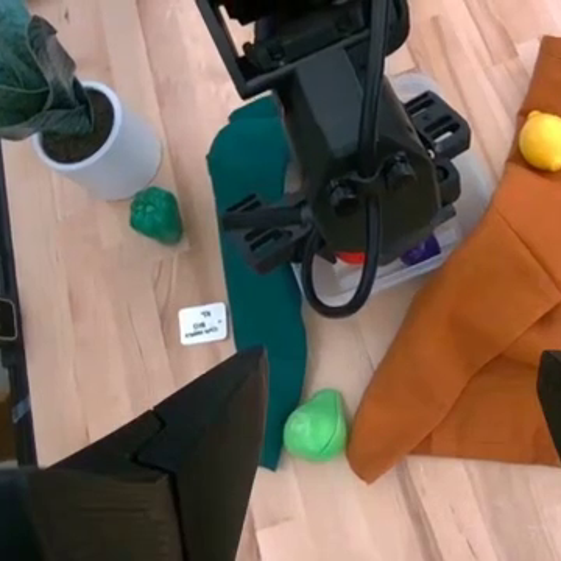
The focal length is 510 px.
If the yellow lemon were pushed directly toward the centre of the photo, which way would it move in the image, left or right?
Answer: left
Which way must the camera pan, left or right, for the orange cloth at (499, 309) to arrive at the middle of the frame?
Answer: right
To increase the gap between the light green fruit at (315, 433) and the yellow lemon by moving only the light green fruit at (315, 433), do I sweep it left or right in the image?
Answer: left
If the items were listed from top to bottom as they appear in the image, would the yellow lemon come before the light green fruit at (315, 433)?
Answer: yes
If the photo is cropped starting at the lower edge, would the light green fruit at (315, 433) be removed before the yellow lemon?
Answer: yes
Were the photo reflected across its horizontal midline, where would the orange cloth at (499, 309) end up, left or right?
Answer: right
